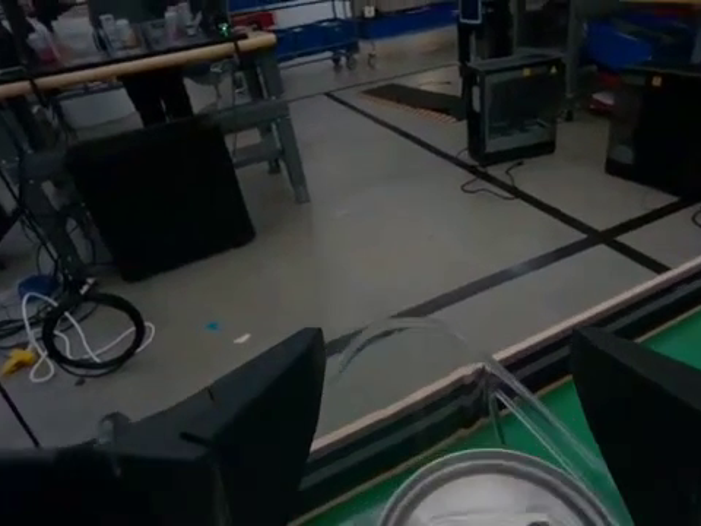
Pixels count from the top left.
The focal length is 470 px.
**Which is nearer in depth, the spot at 514,393 or the spot at 102,104?**
the spot at 514,393

**Identify the one closer to the camera: the spot at 92,149 or the spot at 38,364.**
the spot at 38,364

**Camera-wise, the spot at 221,154 or the spot at 580,157, which is closer?**
the spot at 221,154

**is the spot at 246,53 further away than 1.3 metres from cam
(yes/no)**
yes

